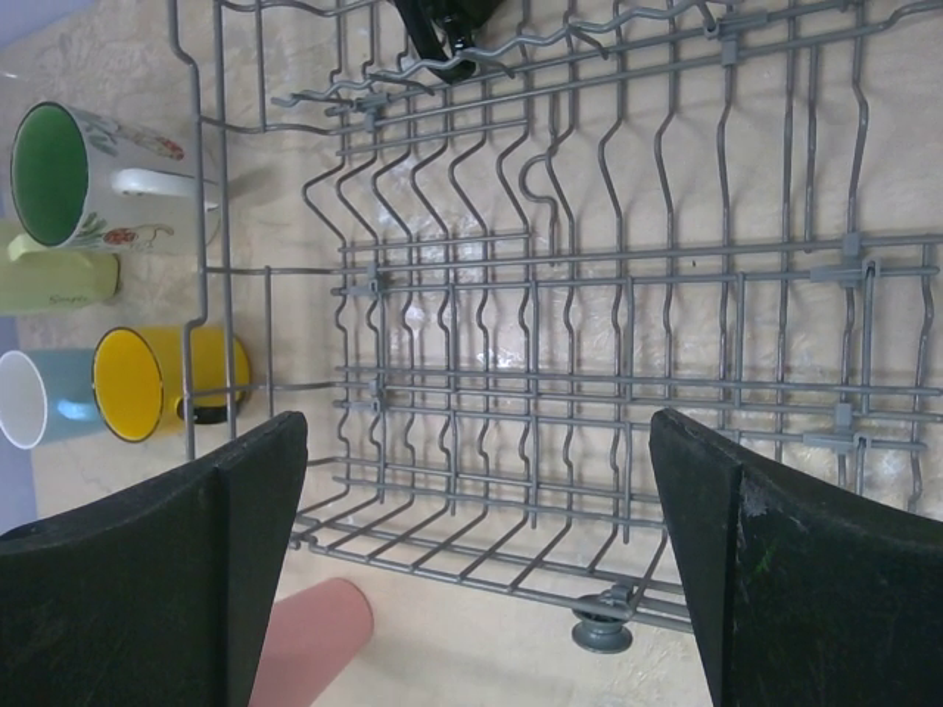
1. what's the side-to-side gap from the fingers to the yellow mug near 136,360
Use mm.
281 millimeters to the left.
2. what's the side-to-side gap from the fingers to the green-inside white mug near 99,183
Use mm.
264 millimeters to the left.
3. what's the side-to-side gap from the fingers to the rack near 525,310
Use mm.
29 millimeters to the right.
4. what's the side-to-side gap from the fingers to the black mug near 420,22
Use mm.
31 millimeters to the left.
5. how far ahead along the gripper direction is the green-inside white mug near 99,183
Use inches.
10.4 inches.
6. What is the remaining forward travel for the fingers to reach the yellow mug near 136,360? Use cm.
21.4 centimeters.
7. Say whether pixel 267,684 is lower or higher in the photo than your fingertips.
Lower.
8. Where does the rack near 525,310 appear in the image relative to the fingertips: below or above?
Above.
